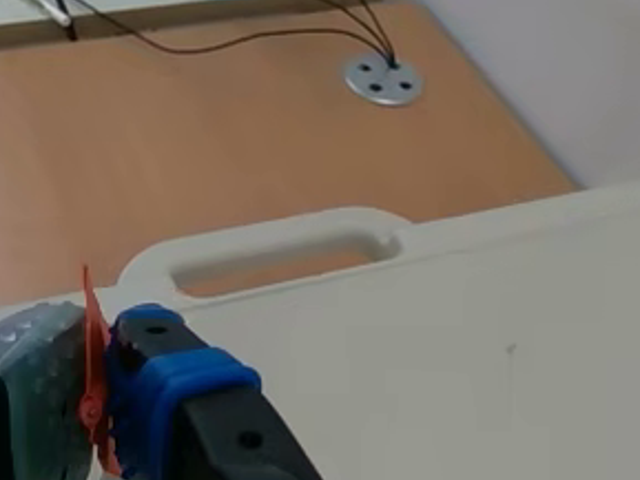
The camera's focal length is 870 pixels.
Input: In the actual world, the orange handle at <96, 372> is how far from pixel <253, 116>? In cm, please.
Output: about 65.5 centimetres
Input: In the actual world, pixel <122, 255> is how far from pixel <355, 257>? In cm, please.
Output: about 28.4 centimetres
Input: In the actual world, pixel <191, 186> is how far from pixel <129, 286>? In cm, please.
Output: about 36.0 centimetres
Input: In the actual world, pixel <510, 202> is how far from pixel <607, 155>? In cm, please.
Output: about 8.7 centimetres
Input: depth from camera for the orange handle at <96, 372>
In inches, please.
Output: about 4.9 inches
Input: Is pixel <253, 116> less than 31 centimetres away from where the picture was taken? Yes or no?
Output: no
